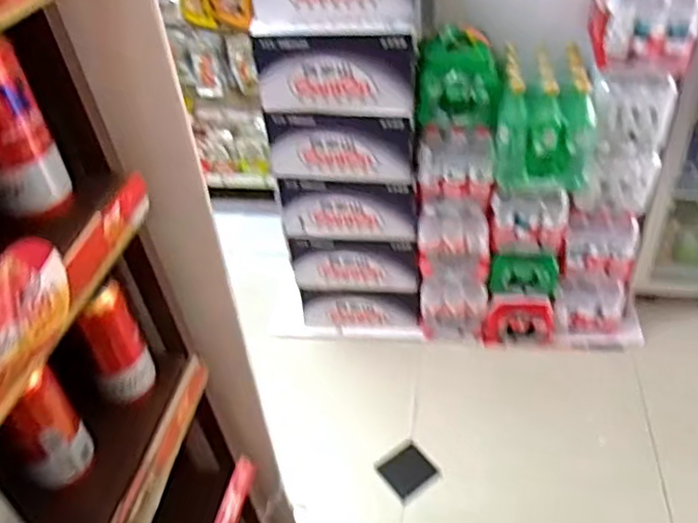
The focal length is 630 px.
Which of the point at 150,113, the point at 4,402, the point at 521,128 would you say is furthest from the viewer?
the point at 521,128

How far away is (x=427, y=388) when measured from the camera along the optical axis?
1.814m

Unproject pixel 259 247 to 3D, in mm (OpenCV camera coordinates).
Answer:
(-261, -43, 1913)

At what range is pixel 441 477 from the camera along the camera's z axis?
1.539m

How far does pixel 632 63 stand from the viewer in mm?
1272

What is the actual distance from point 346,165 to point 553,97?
1.636 ft

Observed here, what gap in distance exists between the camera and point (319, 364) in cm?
192.2

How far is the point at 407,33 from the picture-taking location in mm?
1283

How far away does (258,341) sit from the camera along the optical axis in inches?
73.90

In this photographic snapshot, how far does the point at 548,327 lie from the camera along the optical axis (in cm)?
176.1

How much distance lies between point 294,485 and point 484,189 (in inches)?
32.32

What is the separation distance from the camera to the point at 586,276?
65.64 inches

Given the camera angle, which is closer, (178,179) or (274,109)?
(178,179)

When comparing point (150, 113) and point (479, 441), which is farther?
point (479, 441)

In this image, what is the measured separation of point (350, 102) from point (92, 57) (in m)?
0.851

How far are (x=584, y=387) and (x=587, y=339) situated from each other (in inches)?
5.51

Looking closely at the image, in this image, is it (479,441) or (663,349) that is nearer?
(479,441)

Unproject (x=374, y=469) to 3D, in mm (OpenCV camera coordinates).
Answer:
(67, 500, 1550)

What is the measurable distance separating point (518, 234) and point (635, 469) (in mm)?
626

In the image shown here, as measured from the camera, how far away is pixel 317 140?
4.891ft

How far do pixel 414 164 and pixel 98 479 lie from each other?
100.4 cm

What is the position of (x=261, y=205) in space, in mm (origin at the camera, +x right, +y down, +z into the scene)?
(-323, -215, 2420)

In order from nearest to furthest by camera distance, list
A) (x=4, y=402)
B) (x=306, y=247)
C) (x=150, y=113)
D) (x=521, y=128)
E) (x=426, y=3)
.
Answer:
(x=4, y=402), (x=150, y=113), (x=521, y=128), (x=426, y=3), (x=306, y=247)
